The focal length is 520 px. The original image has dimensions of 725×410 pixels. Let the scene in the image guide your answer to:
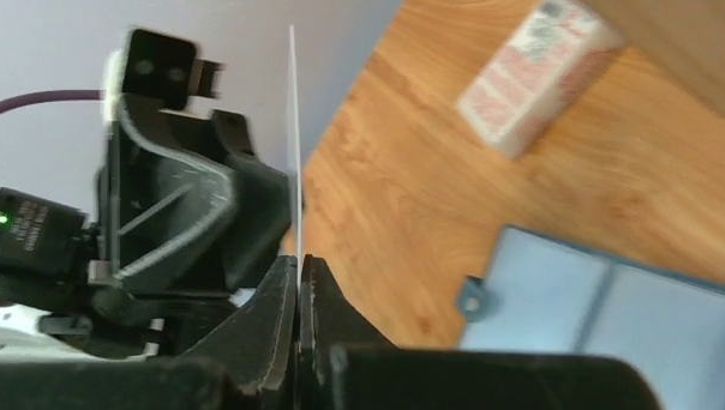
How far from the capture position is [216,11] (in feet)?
2.015

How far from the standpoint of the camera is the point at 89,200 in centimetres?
66.5

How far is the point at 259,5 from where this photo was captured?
62.8cm

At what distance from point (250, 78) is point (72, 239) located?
43.7 cm

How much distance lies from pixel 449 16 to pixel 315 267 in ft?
1.555

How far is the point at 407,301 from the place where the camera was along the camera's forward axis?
1.458 feet

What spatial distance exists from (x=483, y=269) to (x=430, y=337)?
0.224 ft

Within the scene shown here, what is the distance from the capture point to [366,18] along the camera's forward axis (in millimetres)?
682

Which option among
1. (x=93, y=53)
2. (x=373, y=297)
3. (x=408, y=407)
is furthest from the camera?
(x=93, y=53)

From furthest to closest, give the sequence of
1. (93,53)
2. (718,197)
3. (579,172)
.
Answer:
(93,53), (579,172), (718,197)

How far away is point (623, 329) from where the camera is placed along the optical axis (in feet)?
0.931

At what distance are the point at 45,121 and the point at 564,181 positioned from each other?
0.589 m

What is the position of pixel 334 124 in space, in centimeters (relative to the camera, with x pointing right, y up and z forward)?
(-3.8, 10.5, 67.0)

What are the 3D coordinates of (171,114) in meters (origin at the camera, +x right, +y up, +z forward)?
(-0.098, 0.046, 0.252)

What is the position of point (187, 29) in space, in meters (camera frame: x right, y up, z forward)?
(-0.215, 0.217, 0.611)

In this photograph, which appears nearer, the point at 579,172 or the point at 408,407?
the point at 408,407

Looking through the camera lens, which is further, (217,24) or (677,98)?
(217,24)

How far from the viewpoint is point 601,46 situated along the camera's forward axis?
1.170 feet

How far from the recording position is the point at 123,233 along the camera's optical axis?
212 mm

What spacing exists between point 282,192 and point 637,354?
8.00 inches

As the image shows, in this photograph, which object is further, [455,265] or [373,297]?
[373,297]

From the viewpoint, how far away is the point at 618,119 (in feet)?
1.134

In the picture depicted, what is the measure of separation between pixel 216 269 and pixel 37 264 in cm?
11.8
